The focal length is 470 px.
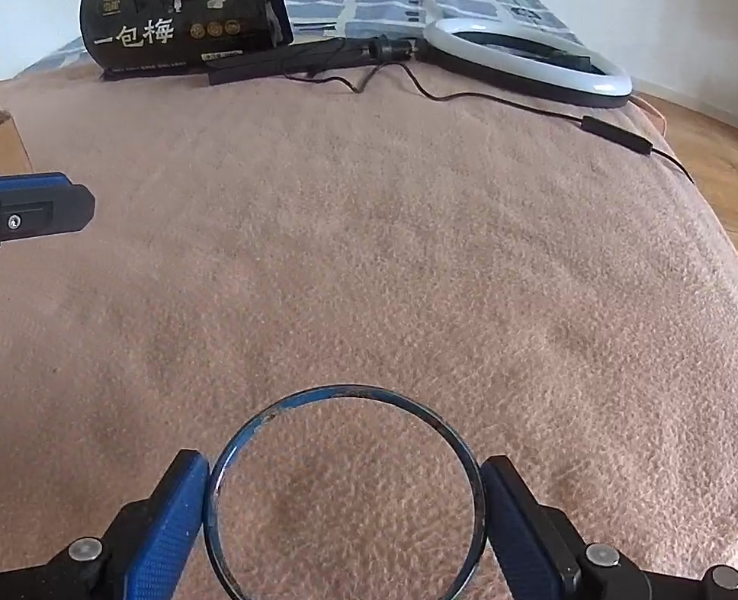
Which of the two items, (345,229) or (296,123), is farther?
(296,123)

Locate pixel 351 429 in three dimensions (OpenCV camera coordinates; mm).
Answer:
(-7, 50, 177)

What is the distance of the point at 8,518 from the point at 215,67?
1.348 ft

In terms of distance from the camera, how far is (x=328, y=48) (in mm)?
425

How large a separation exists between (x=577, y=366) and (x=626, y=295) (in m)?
0.065

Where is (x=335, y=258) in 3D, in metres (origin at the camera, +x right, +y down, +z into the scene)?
(-0.017, -0.021, 0.241)

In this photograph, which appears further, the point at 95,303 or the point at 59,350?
the point at 95,303

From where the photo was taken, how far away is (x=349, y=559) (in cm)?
14.3

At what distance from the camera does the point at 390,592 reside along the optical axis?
0.444 feet

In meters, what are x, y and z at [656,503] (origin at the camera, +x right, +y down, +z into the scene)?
(0.122, 0.081, 0.155)

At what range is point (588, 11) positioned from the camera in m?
1.269

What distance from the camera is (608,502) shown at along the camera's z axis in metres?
0.156

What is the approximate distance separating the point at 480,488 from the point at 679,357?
169mm

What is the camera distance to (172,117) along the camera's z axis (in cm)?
36.5

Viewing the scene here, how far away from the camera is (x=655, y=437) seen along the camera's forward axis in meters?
0.177

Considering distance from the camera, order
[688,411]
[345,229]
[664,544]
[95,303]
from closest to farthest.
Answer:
[664,544]
[688,411]
[95,303]
[345,229]

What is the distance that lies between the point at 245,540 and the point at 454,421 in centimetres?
9.2

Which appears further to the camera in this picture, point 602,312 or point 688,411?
point 602,312

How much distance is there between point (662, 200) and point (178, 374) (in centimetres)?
34.7

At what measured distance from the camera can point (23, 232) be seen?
0.427ft

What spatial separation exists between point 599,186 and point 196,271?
0.910 feet

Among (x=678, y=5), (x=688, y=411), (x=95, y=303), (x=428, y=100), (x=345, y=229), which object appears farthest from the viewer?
(x=678, y=5)

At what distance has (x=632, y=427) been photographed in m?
0.180
